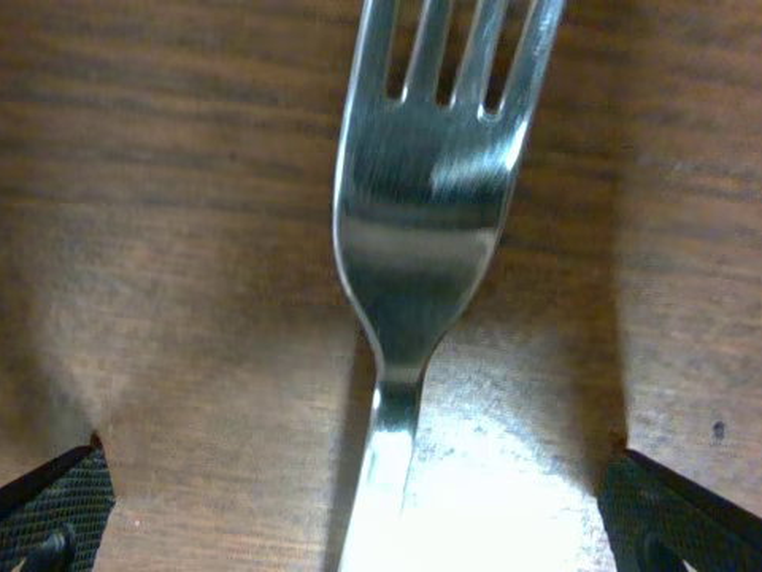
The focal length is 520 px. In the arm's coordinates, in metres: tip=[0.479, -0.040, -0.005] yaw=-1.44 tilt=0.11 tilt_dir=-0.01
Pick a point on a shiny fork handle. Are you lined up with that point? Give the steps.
Shiny fork handle: pixel (373, 534)
Going straight down, the gripper lands at: (348, 466)
Error right in the image ~ 0.005 m
Error up in the image ~ -0.016 m
Image right, in the arm's axes = (cos(yaw), sin(yaw)) = (cos(-1.44), sin(-1.44)) = (0.130, -0.991)
Image up, in the arm's axes = (-sin(yaw), cos(yaw)) = (0.991, 0.130)
Move = error right * image right + error up * image up = 0.005 * (0.130, -0.991) + (-0.016) * (0.991, 0.130) = (-0.015, -0.007) m
New position = tip + move = (0.479, -0.040) + (-0.015, -0.007) = (0.464, -0.047) m
Distance to move = sqrt((-0.015)**2 + (-0.007)**2) = 0.017 m
Lined up (within 0.02 m)? 0.017 < 0.02, so yes
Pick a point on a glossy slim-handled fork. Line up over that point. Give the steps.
Glossy slim-handled fork: pixel (429, 153)
Going straight down, the gripper lands at: (348, 466)
Error right in the image ~ 0.012 m
Error up in the image ~ 0.058 m
Image right, in the arm's axes = (cos(yaw), sin(yaw)) = (cos(-1.44), sin(-1.44)) = (0.130, -0.991)
Image up, in the arm's axes = (-sin(yaw), cos(yaw)) = (0.991, 0.130)
Move = error right * image right + error up * image up = 0.012 * (0.130, -0.991) + 0.058 * (0.991, 0.130) = (0.059, -0.004) m
New position = tip + move = (0.479, -0.040) + (0.059, -0.004) = (0.538, -0.044) m
Distance to move = sqrt(0.059**2 + (-0.004)**2) = 0.059 m
Already lined up (within 0.02 m)? 0.059 >= 0.02, so no
